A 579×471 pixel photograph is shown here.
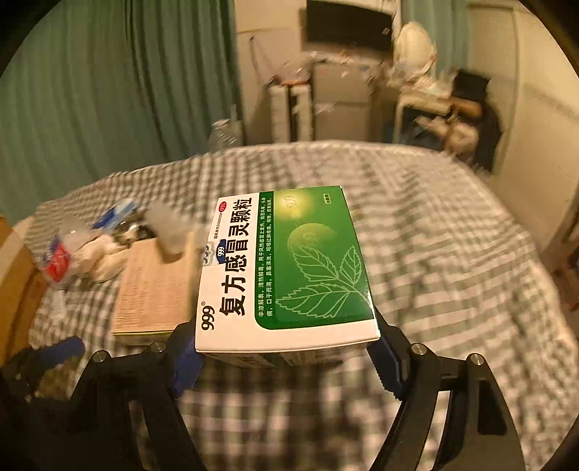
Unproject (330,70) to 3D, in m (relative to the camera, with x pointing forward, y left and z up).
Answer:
(1.119, -0.271, 1.129)

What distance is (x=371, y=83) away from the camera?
1256 mm

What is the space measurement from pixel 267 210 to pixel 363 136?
5.448ft

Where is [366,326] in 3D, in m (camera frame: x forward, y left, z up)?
(0.082, -0.031, -0.034)

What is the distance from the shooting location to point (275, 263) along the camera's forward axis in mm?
102

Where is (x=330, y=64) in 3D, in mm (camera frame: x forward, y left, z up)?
(1093, -275, 1165)

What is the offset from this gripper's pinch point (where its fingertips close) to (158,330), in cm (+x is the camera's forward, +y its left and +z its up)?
(0.3, 9.5, -2.6)

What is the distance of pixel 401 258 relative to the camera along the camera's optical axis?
0.634ft

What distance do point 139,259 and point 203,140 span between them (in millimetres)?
1959

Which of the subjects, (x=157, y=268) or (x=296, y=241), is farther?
(x=157, y=268)

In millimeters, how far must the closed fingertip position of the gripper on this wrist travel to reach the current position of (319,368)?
56

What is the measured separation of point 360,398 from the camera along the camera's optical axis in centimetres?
11.7

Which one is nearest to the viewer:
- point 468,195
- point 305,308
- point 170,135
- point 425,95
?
point 305,308

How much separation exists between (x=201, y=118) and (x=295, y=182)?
185.3 centimetres

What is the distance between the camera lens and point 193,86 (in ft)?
4.63

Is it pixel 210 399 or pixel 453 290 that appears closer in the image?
pixel 210 399

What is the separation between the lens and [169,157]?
70.73 inches

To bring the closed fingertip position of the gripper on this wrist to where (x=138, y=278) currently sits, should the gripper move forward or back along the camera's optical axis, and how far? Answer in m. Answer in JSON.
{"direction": "forward", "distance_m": 0.031}

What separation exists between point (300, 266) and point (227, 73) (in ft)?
6.42

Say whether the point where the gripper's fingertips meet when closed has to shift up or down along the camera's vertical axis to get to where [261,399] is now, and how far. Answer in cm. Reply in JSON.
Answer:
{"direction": "down", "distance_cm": 7.0}

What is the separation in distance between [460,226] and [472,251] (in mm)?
42

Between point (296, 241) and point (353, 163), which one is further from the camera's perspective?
point (353, 163)

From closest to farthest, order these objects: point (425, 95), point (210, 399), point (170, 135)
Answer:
point (210, 399) → point (425, 95) → point (170, 135)

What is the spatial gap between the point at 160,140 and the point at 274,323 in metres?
2.20

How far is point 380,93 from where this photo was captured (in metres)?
1.38

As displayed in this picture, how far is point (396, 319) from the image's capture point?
0.16m

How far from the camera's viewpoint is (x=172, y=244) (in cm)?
17.7
